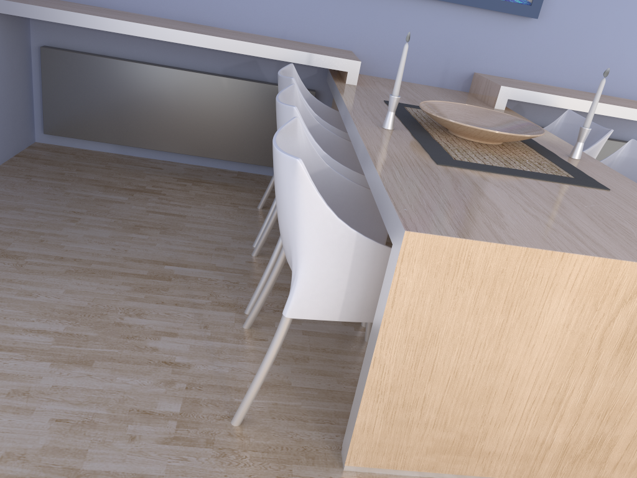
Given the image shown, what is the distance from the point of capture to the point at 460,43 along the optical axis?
3.28m

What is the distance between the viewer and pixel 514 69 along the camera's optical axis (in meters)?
3.36

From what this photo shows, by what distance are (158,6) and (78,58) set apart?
54 cm

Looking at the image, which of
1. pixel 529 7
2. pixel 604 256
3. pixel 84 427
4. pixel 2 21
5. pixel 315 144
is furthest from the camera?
pixel 529 7

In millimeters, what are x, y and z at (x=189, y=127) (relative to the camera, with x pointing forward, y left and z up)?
(3325, 778, 669)

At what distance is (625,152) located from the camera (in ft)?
7.87

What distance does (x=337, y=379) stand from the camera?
1831mm

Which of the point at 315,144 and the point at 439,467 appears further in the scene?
the point at 315,144

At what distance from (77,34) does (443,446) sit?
2.94 m

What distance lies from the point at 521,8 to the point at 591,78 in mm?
671

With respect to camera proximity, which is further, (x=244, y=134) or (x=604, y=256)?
(x=244, y=134)

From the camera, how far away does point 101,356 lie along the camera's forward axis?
5.68 ft

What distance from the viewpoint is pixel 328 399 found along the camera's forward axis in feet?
5.69

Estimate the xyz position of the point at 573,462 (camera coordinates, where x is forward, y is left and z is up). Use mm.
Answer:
(1520, -702, -615)

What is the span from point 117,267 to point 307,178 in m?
1.25

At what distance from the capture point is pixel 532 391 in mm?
1403

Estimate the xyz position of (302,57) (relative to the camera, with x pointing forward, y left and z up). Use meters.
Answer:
(2.83, 0.08, 0.93)

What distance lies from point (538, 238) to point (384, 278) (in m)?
0.37

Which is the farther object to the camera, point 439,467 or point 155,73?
point 155,73

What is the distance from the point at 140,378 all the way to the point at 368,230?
2.81ft

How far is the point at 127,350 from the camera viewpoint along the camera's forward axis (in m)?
1.78

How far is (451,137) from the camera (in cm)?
212

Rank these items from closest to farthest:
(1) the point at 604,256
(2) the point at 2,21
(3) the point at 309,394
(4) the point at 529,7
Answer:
(1) the point at 604,256, (3) the point at 309,394, (2) the point at 2,21, (4) the point at 529,7
